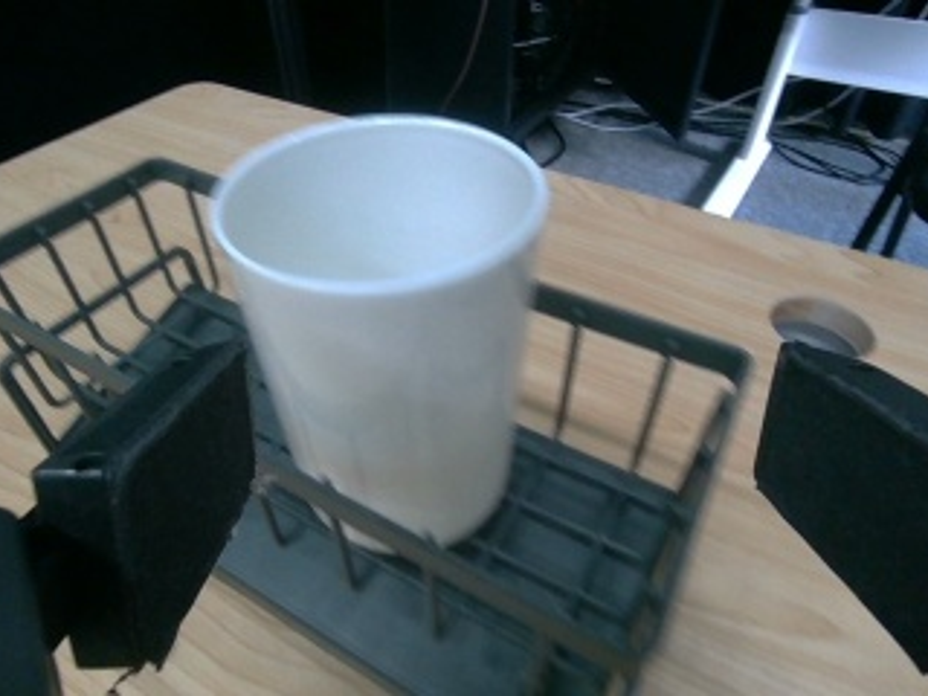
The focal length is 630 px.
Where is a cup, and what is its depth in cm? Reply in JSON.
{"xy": [381, 210], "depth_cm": 17.5}
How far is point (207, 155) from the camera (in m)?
0.476
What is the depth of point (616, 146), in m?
1.823
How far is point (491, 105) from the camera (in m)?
1.538
